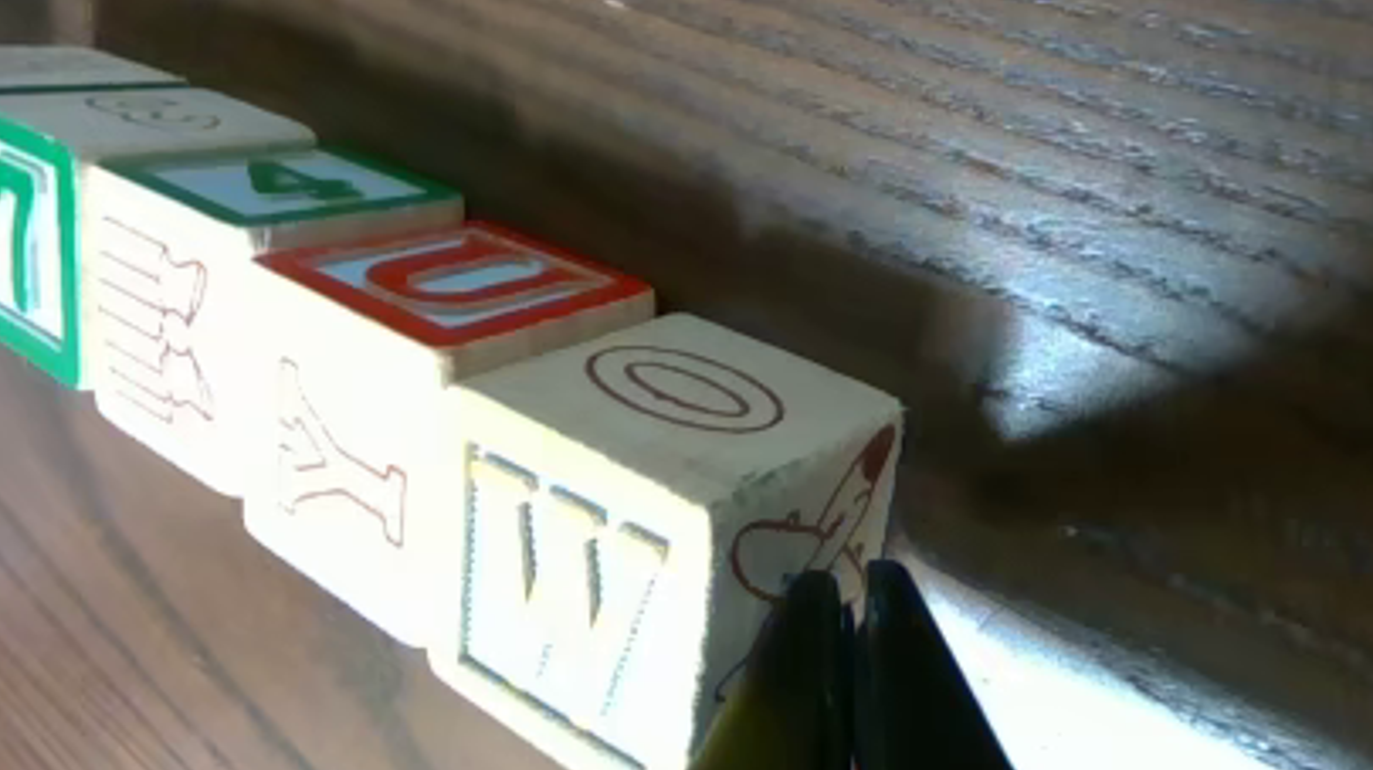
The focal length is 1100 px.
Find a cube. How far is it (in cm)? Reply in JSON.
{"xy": [679, 459], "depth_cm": 8.5}
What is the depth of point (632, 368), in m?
0.10
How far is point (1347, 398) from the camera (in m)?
0.08
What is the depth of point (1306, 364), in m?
0.08
